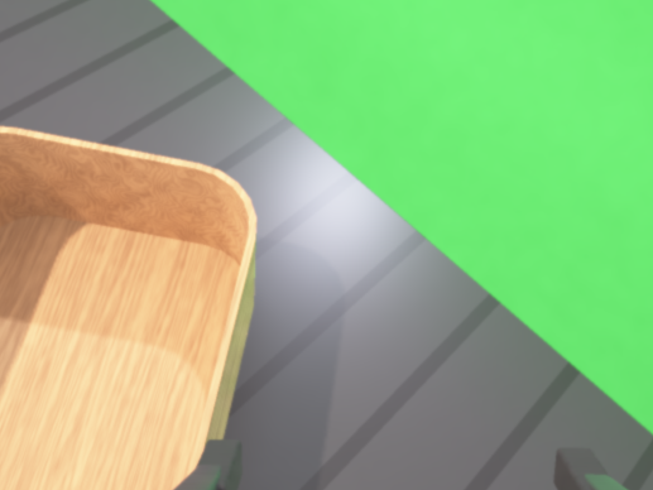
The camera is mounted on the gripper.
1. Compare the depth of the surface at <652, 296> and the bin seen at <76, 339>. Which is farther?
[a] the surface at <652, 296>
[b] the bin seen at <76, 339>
a
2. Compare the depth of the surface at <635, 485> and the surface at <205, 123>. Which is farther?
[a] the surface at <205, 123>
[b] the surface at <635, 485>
a
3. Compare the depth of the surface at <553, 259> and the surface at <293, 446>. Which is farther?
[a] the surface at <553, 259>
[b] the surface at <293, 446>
a
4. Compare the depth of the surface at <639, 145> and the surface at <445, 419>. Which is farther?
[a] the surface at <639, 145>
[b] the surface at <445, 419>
a
